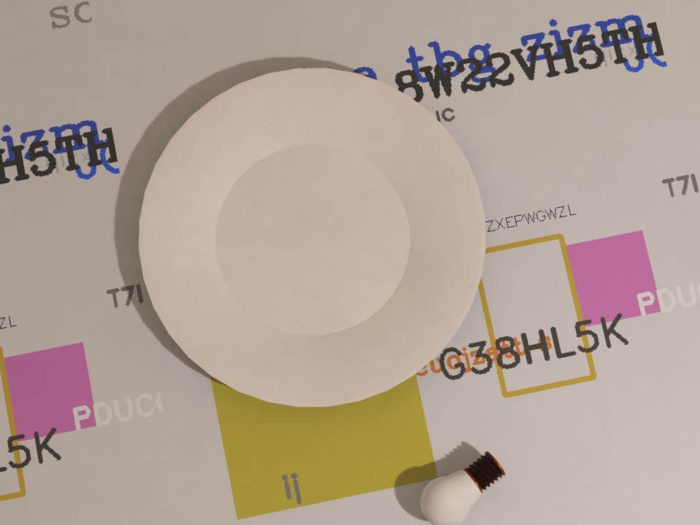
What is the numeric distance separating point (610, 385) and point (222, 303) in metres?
0.221

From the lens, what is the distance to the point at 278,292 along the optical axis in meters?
0.917

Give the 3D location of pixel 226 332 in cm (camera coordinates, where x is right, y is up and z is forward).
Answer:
(-6.8, -3.8, 90.6)

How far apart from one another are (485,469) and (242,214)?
7.79 inches

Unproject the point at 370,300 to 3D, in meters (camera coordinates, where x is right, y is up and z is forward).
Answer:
(0.011, -0.021, 0.917)

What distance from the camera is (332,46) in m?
0.950

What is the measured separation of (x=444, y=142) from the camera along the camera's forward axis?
923mm

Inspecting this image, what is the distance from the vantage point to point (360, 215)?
92.6cm

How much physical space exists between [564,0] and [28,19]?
1.025 ft

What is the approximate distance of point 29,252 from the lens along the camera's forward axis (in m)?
0.925

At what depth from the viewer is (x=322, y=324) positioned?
0.914m

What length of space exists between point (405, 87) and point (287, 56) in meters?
0.070

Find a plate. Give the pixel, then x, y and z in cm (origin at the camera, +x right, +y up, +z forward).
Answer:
[312,237], at (-2.1, 1.4, 92.4)

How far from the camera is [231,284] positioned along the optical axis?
91.8 cm

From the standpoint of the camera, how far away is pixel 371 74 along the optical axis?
0.947 meters
